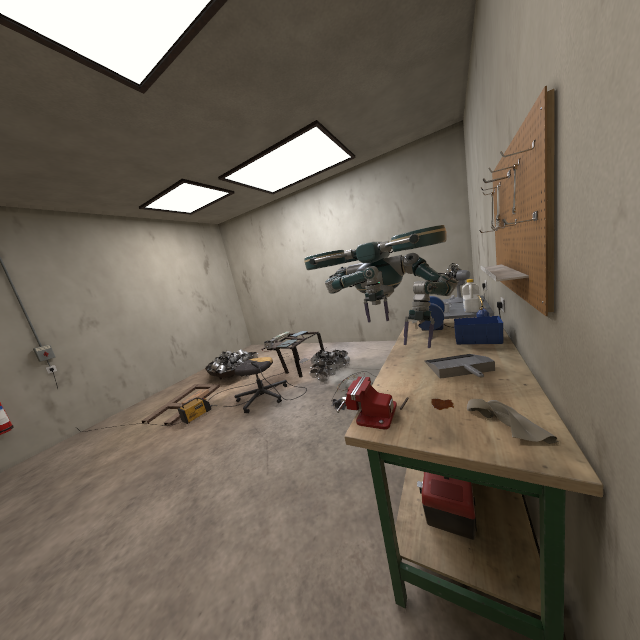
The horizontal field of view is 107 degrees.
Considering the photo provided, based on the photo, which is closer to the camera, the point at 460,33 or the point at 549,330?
the point at 549,330

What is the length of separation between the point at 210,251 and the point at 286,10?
4506 mm

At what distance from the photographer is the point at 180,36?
139.5 cm

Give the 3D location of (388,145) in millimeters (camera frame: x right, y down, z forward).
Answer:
(970, -2471, 3345)

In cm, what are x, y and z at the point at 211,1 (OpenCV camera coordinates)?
(-57.6, -168.9, 125.3)

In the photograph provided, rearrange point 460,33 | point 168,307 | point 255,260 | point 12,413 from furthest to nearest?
point 255,260, point 168,307, point 12,413, point 460,33

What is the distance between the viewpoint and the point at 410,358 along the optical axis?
54.24 inches

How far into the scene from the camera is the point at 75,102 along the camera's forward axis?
169.5 centimetres

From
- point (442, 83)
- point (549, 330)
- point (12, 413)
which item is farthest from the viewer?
point (12, 413)

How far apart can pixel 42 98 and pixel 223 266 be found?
3962mm

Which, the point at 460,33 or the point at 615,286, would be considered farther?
the point at 460,33

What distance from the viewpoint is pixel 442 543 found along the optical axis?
1033mm

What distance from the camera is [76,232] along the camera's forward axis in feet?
11.166

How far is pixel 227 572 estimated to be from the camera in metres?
1.303

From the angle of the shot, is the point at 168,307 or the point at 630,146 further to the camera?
the point at 168,307

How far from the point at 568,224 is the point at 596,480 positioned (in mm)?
621

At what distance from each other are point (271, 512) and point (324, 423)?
3.018 feet

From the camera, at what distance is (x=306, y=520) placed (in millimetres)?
1491

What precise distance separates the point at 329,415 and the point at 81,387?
3.560 m

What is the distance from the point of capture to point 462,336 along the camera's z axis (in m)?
1.403

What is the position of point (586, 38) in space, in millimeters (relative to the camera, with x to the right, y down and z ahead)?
(532, -562, 472)

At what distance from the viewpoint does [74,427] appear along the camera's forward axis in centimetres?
324.2

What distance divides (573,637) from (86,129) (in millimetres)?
4032
